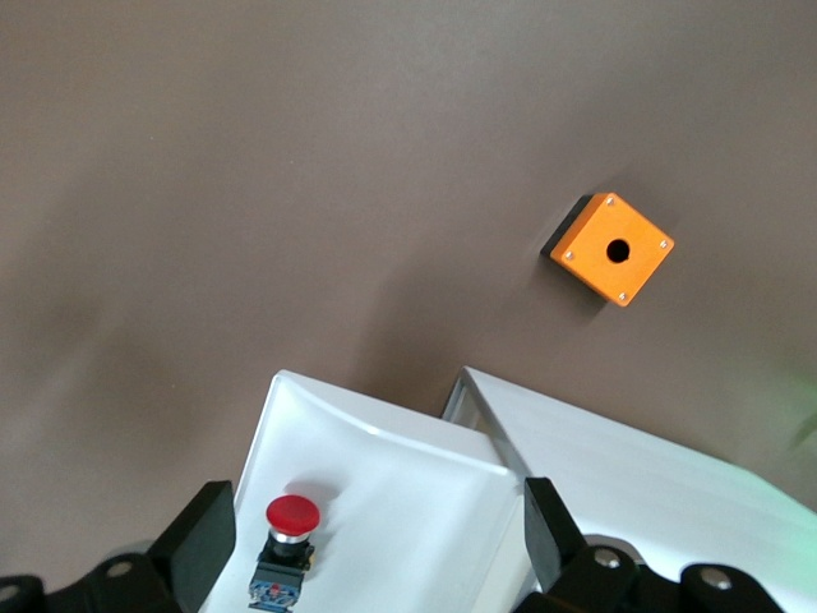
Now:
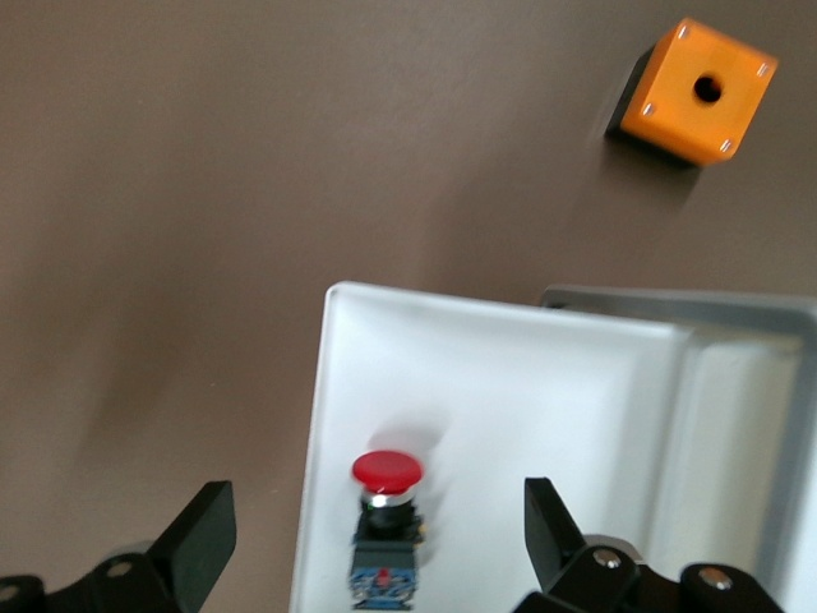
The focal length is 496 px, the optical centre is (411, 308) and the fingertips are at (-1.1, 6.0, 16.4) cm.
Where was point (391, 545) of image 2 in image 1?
[285, 569]
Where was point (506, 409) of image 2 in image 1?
[391, 483]
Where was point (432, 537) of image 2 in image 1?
[319, 561]
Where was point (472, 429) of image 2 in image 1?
[364, 493]
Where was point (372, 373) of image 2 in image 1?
[297, 439]
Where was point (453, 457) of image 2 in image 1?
[346, 509]
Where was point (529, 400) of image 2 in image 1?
[410, 480]
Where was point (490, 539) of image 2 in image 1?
[361, 570]
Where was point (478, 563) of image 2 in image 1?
[348, 586]
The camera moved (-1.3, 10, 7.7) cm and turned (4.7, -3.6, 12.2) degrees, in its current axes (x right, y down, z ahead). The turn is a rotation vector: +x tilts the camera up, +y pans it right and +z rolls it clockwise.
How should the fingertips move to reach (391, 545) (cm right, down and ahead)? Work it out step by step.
Same point in image 1: (285, 569)
Lens distortion: small
Without the rotation = (285, 569) rotated by (-4.7, 3.6, -12.2) degrees = (376, 639)
Parallax in y = 639 - 545 = 94 px
Pixels from centre = 639 - 308 = 331 px
Depth = (focal length * move down - pixels from centre * move ahead) / parallax = (496 * 10 - 331 * 7.7) / 94 = (4960 - 2548.7) / 94 = 2411.3 / 94 = 25.7 cm
Right of the camera = (x - centre x) * depth / focal length = (391 - 411) * 25.7 / 496 = -1.0 cm
Down from the camera = (y - centre y) * depth / focal length = (545 - 308) * 25.7 / 496 = 12.3 cm
Offset = (right, down, depth) - fingertips = (-1.0, 12.3, 25.7) - (-1.1, 6.0, 16.4) = (0.1, 6.3, 9.3) cm
Between the fingers? no
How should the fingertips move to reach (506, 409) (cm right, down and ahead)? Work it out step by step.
Same point in image 1: (391, 483)
Lens distortion: small
Without the rotation = (391, 483) rotated by (-4.7, 3.6, -12.2) degrees = (465, 527)
Parallax in y = 527 - 409 = 118 px
Pixels from centre = 527 - 308 = 219 px
Depth = (focal length * move down - pixels from centre * move ahead) / parallax = (496 * 10 - 219 * 7.7) / 118 = (4960 - 1686.3) / 118 = 3273.7 / 118 = 27.7 cm
Right of the camera = (x - centre x) * depth / focal length = (506 - 411) * 27.7 / 496 = 5.3 cm
Down from the camera = (y - centre y) * depth / focal length = (409 - 308) * 27.7 / 496 = 5.6 cm
Offset = (right, down, depth) - fingertips = (5.3, 5.6, 27.7) - (-1.1, 6.0, 16.4) = (6.4, -0.4, 11.3) cm
Between the fingers? no
